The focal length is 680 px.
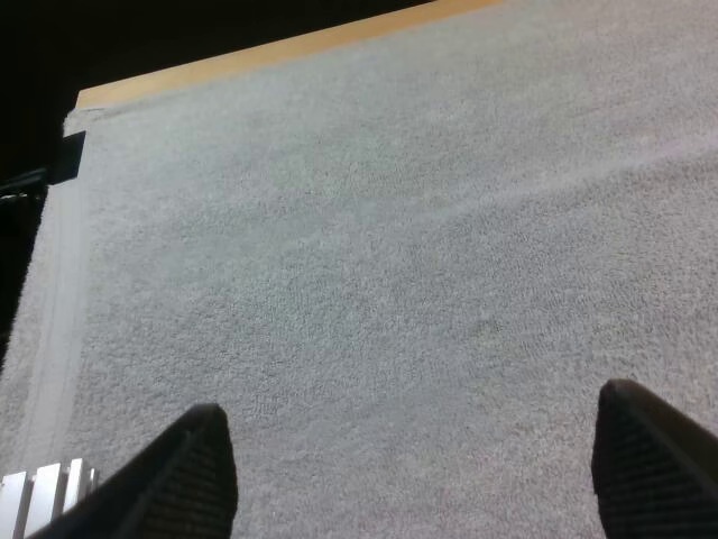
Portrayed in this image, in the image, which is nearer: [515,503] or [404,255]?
[515,503]

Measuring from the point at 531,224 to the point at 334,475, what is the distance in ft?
0.632

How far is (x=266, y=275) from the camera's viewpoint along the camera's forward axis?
1.399ft

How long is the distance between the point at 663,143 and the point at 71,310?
39.0 cm

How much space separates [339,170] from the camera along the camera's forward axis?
482 mm

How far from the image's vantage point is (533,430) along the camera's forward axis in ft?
1.067

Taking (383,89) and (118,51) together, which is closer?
(383,89)

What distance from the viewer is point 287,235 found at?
1.467ft

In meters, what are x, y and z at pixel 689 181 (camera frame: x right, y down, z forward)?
(0.189, -0.061, 0.413)

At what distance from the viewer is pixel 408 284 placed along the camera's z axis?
40.1cm

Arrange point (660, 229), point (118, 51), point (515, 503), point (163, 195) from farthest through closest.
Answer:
point (118, 51) > point (163, 195) > point (660, 229) > point (515, 503)

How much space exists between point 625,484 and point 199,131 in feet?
1.664

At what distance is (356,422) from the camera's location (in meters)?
0.344

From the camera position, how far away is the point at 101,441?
0.361m

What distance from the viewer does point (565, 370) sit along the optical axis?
0.344 m

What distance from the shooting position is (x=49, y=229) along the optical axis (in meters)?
0.497

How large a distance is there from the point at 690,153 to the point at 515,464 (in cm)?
23.9

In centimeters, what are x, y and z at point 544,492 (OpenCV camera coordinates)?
(7.5, 9.3, 30.4)

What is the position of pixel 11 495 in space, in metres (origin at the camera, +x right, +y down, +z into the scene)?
(-0.170, 0.100, 0.323)

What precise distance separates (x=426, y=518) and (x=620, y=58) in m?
0.371

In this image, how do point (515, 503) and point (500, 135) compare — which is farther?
point (500, 135)

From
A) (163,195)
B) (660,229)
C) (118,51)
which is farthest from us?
(118,51)

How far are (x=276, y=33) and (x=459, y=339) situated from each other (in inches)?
15.39
